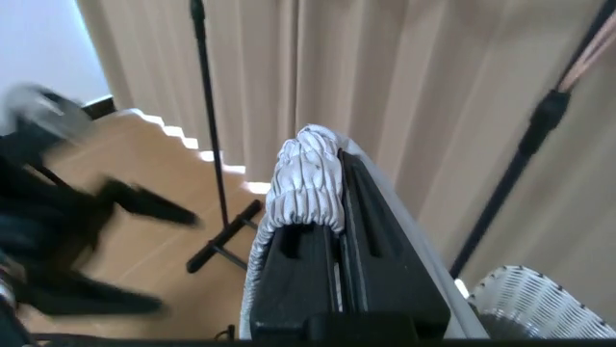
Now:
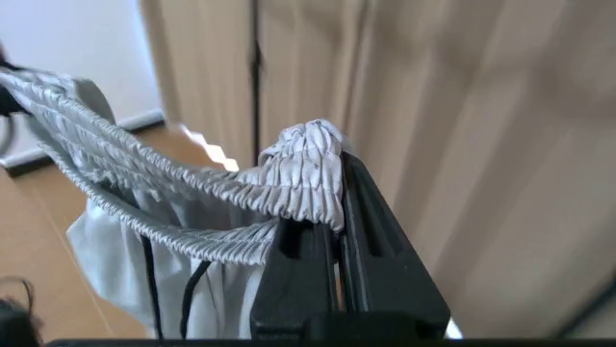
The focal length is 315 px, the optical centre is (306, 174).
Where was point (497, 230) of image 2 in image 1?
[442, 157]
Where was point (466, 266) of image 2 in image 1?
[421, 198]
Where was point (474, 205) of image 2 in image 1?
[421, 137]
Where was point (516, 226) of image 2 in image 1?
[458, 150]
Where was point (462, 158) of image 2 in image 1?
[405, 93]
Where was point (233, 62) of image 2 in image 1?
[177, 29]
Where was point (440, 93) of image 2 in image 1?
[376, 30]
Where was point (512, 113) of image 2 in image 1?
[441, 40]
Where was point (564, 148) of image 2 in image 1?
[487, 66]
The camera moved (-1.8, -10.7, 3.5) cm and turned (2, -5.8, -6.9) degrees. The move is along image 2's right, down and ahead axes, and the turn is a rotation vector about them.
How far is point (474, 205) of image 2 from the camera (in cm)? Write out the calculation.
Match in image 1: (421, 137)
Lens distortion: small
Without the rotation = (421, 137) rotated by (-2, 5.8, 6.9) degrees = (461, 163)
Disparity in y = 163 - 205 = -42 px
Pixels from centre = 163 - 174 = -11 px
Depth = (focal length × move down - pixels from centre × move ahead) / disparity = (315 × (-10.7) - (-11) × 3.5) / (-42) = (-3370.5 - (-38.5)) / (-42) = -3332 / (-42) = 79.3 cm
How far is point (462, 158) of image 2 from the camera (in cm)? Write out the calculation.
Match in image 1: (405, 93)
Lens distortion: small
Without the rotation = (405, 93) rotated by (-2, 5.8, 6.9) degrees = (449, 116)
Disparity in y = 116 - 158 = -42 px
Pixels from centre = 116 - 174 = -58 px
Depth = (focal length × move down - pixels from centre × move ahead) / disparity = (315 × (-10.7) - (-58) × 3.5) / (-42) = (-3370.5 - (-203)) / (-42) = -3167.5 / (-42) = 75.4 cm
